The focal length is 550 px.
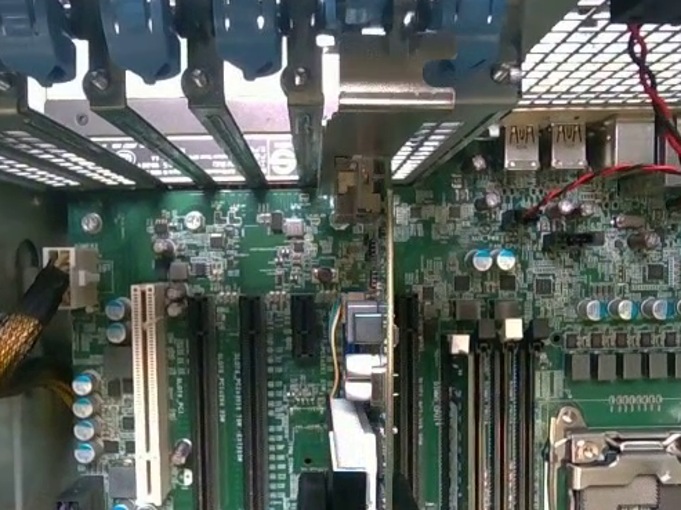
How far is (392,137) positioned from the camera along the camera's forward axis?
13.8 cm

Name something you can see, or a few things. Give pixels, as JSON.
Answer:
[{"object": "gpu", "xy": [388, 296]}]

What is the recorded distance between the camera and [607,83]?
168 mm

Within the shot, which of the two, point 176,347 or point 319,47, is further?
point 176,347

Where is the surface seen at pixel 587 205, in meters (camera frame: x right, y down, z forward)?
(0.095, -0.019, 0.214)

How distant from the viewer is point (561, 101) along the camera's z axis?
18.8 centimetres

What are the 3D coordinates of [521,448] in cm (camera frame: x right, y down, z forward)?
(7.4, 7.9, 22.1)

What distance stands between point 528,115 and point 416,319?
0.085m

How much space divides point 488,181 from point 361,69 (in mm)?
126

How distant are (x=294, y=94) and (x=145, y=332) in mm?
128

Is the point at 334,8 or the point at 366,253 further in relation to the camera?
the point at 366,253

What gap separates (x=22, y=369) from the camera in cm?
18.1

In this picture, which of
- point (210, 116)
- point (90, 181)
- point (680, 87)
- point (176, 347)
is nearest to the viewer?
point (210, 116)

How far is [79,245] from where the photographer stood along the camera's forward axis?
21.6cm

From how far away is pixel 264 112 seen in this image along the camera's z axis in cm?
12.5

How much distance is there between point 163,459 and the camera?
20.7 centimetres

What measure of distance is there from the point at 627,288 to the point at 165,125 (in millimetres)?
191

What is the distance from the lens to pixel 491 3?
99 mm
